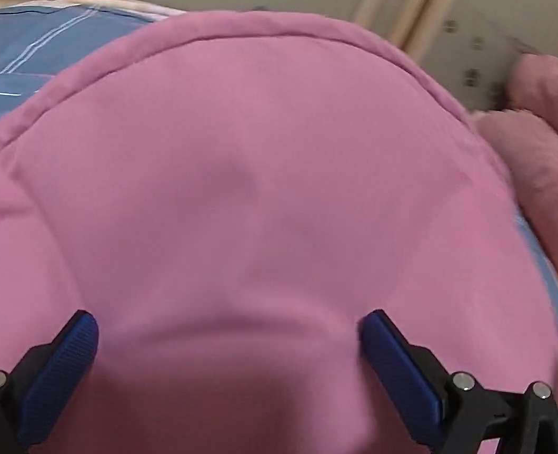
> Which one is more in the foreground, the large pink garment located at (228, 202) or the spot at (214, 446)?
the spot at (214, 446)
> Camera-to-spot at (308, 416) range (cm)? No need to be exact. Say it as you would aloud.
ten centimetres
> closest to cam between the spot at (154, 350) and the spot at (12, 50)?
the spot at (154, 350)
